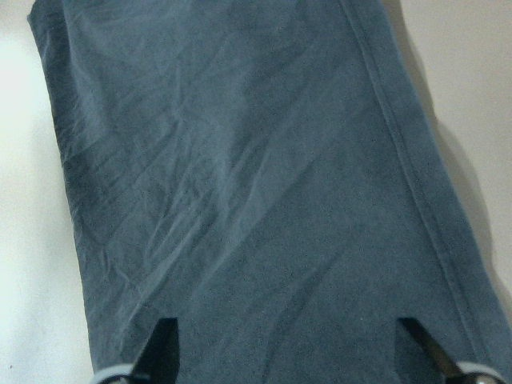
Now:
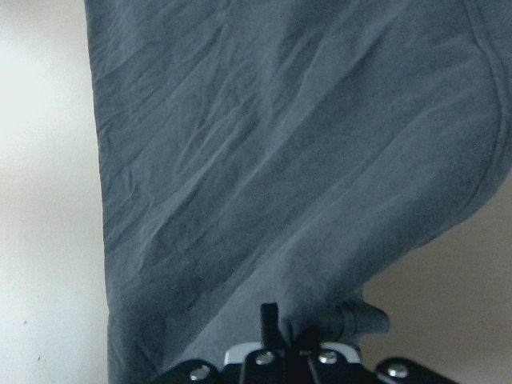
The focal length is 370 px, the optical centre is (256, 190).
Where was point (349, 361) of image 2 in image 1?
out of view
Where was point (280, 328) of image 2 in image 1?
out of view
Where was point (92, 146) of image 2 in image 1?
[63, 217]
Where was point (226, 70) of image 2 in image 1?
[184, 165]
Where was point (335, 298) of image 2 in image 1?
out of view
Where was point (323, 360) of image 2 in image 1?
out of view
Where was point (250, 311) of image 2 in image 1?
out of view
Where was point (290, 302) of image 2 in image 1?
out of view
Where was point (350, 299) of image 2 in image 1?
out of view
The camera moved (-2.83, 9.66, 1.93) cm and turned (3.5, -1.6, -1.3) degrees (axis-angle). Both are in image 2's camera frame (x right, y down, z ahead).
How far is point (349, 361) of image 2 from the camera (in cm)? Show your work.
Same point in image 1: out of view, so can't triangulate
Depth by eye ~ 14.0 cm
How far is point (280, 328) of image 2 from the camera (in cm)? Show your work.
Same point in image 1: out of view, so can't triangulate
Depth by eye ~ 14.9 cm
